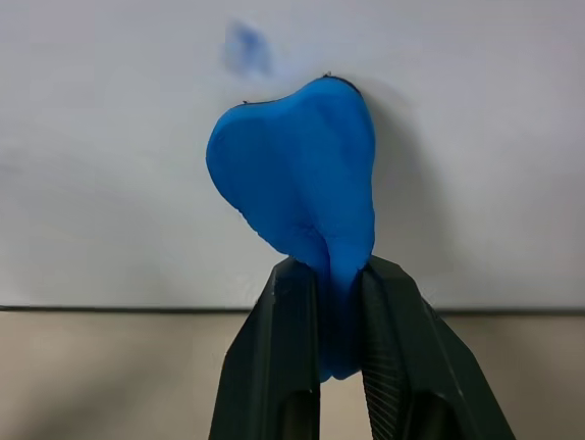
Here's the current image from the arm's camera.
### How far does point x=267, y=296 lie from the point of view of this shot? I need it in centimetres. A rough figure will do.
Point x=267, y=296 sits about 8 centimetres away.

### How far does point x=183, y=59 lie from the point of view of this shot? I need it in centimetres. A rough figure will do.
Point x=183, y=59 sits about 9 centimetres away.

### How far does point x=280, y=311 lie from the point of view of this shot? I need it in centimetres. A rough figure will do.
Point x=280, y=311 sits about 7 centimetres away.

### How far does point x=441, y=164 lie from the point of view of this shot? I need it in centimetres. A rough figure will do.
Point x=441, y=164 sits about 10 centimetres away.

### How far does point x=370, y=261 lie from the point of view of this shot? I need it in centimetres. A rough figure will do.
Point x=370, y=261 sits about 9 centimetres away.

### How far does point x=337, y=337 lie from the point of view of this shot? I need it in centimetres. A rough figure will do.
Point x=337, y=337 sits about 9 centimetres away.

